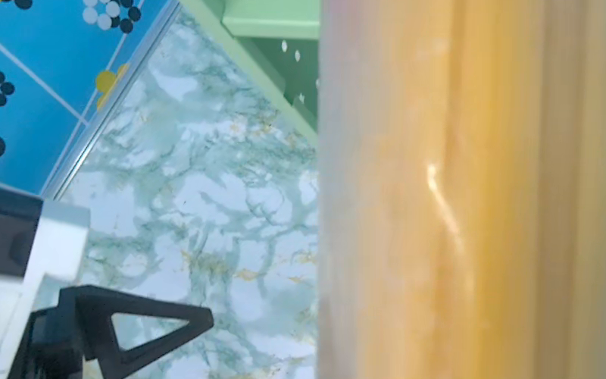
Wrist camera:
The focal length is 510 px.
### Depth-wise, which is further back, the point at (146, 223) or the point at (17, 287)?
The point at (146, 223)

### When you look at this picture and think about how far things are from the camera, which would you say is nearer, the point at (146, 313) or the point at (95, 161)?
The point at (146, 313)

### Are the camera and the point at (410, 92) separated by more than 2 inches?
Yep

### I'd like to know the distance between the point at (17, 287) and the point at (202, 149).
13.5 inches

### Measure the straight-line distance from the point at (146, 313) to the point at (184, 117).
11.8 inches

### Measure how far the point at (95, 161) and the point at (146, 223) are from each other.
4.3 inches

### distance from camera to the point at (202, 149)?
24.0 inches

